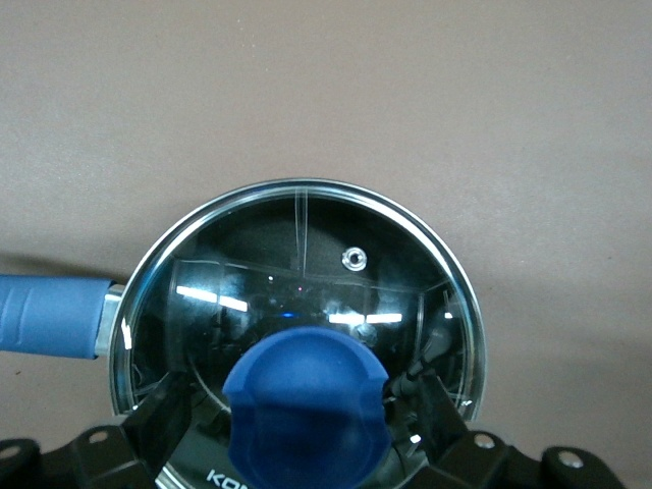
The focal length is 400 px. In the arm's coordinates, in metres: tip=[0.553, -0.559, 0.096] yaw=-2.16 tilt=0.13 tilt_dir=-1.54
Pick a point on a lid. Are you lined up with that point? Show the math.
Lid: at (281, 255)
Where the gripper would land: (304, 398)
Offset right in the picture ≈ -0.008 m
Offset up in the picture ≈ 0.059 m
Picture right, in the arm's axes = (cos(yaw), sin(yaw)) = (cos(-2.16), sin(-2.16)) = (-0.556, -0.831)
Picture up, in the arm's axes = (-sin(yaw), cos(yaw)) = (0.831, -0.556)
Move = offset right * picture right + offset up * picture up = -0.008 * (-0.556, -0.831) + 0.059 * (0.831, -0.556) = (0.053, -0.026) m
Goal = tip + move = (0.553, -0.559) + (0.053, -0.026) = (0.606, -0.585) m
Distance to move = sqrt(0.053^2 + (-0.026)^2) = 0.059 m
Lined up (within 0.02 m)? 0.059 >= 0.02, so no
